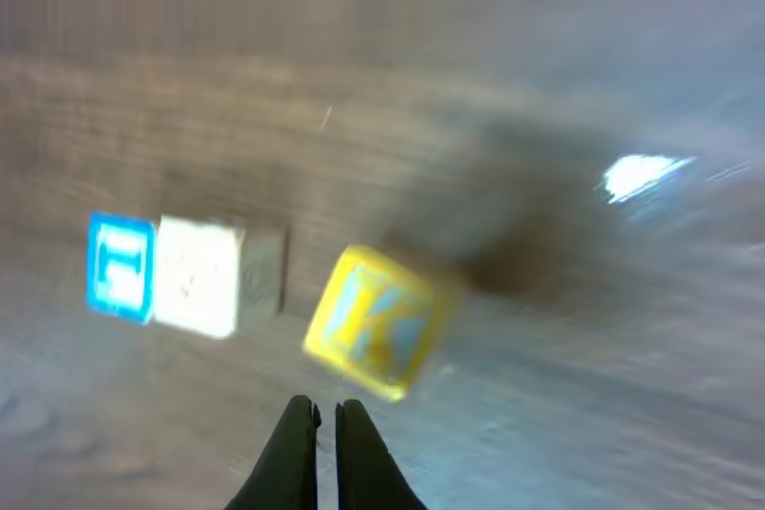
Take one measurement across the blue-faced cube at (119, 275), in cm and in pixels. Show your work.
Physical size ~ 3.3 cm
Endpoints: (118, 317), (121, 216)
Size in pixels = sqrt((121 - 118)**2 + (317 - 216)**2) = 101 px
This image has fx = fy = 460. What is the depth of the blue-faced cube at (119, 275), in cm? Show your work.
Depth = focal length * physical size / size in pixels = 460 * 3.3 / 101 = 15.0 cm
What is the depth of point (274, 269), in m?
0.15
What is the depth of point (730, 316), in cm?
10.9
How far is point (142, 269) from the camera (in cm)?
14.3
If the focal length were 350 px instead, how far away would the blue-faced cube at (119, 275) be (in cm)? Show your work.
Depth = focal length * physical size / size in pixels = 350 * 3.3 / 101 = 11.4 cm
